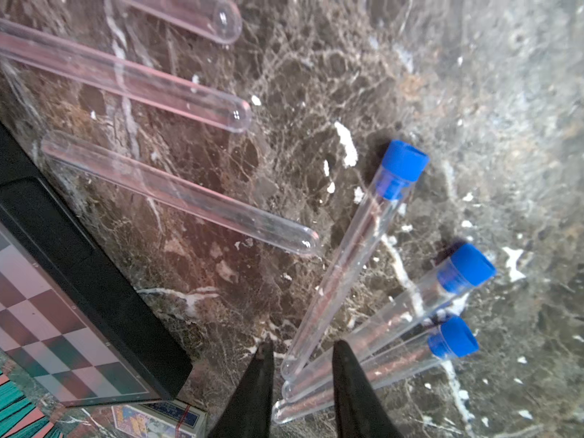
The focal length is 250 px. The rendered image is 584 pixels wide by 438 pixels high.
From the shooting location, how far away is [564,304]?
0.112m

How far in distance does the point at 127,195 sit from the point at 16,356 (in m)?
0.196

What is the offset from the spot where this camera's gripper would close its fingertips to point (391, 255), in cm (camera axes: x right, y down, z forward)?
(4.7, -3.1, 2.7)

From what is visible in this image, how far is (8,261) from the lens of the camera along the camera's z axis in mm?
157

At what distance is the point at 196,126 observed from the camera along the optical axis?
120 millimetres

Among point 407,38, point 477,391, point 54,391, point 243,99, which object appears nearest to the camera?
point 407,38

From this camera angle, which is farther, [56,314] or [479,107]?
[56,314]

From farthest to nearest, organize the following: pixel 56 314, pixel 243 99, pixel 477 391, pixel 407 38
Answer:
pixel 56 314 > pixel 477 391 > pixel 243 99 > pixel 407 38

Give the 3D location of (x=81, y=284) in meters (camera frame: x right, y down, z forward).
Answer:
(-0.132, 0.038, 0.160)

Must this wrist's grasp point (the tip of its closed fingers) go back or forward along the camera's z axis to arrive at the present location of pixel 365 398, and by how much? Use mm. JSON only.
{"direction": "back", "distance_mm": 31}

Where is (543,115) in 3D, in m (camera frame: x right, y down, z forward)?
(0.091, -0.035, 0.085)

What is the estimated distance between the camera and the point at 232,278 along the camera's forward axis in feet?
0.519

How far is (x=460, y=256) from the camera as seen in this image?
0.110 m

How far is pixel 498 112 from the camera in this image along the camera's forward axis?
0.088 m

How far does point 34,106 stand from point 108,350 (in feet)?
0.485

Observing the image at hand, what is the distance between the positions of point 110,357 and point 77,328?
0.092 feet

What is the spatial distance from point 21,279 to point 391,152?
0.229m

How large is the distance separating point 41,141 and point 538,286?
275mm

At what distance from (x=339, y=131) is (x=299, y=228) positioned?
48 millimetres

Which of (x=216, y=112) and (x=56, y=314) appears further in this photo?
(x=56, y=314)

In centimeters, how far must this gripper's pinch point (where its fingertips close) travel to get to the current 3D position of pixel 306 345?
7.6

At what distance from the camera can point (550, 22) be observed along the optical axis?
0.244 feet

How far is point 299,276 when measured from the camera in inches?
5.68

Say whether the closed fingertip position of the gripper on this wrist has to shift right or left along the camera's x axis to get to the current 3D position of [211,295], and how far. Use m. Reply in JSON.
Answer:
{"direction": "left", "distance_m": 0.058}

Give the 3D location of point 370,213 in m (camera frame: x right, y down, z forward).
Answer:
(0.038, -0.003, 0.116)

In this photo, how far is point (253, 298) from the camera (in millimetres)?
162
